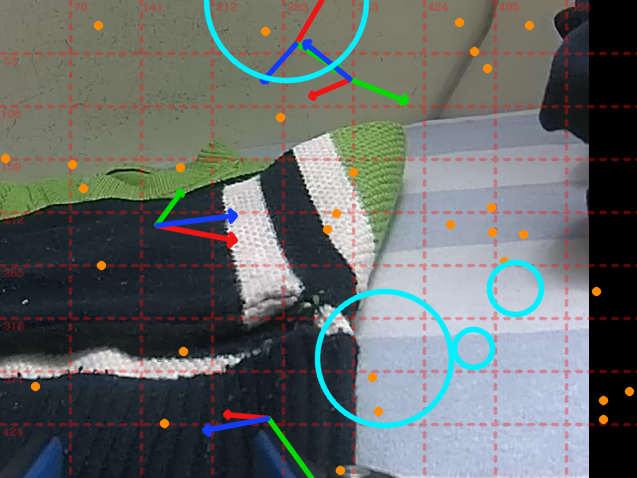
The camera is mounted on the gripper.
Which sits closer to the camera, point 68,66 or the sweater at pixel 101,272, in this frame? the sweater at pixel 101,272
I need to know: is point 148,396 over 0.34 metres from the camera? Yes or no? no
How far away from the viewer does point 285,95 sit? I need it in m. 0.386 metres
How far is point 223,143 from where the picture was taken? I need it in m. 0.410 metres
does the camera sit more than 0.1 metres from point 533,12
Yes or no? yes
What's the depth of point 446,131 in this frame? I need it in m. 0.368 metres
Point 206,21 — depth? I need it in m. 0.376 metres
